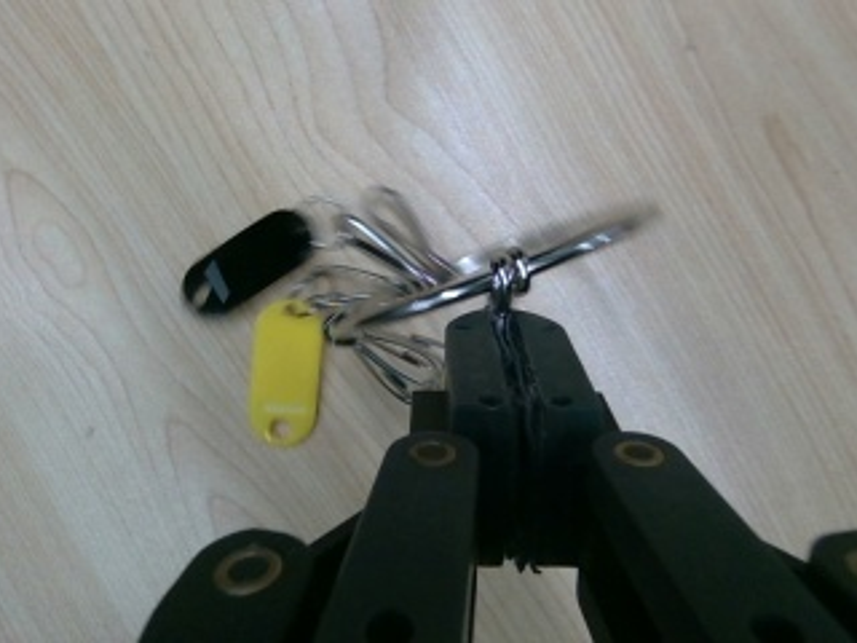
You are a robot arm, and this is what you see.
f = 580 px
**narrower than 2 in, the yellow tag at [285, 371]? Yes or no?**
yes

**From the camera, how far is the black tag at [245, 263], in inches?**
7.4 in

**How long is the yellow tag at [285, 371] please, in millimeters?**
47 mm

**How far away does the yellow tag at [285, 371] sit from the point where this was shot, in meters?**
0.185 m

